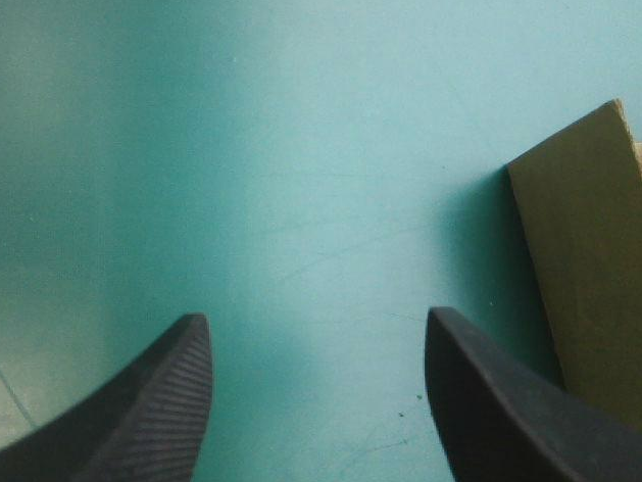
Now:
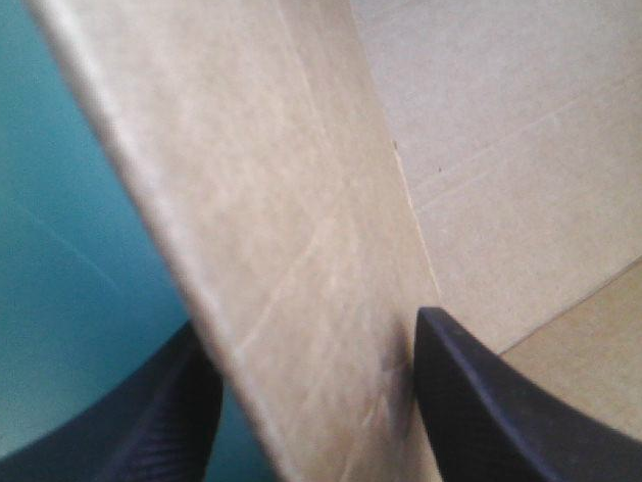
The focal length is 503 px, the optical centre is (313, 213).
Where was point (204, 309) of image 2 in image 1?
moved
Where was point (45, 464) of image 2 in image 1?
on the gripper
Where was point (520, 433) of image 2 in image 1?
on the gripper
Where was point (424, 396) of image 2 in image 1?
on the gripper
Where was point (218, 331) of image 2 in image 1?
moved
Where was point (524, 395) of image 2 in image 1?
on the gripper
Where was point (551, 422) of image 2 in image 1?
on the gripper
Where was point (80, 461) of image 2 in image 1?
on the gripper
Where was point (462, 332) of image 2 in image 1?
on the gripper
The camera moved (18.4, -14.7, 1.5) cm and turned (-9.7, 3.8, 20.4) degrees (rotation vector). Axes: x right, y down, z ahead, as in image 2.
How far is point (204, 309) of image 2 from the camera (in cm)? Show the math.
Same point in image 1: it moved, so can't triangulate
Depth ≈ 6.6 cm
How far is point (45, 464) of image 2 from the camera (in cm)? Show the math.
Same point in image 1: it moves with the camera, so can't triangulate
Depth ≈ 6.4 cm
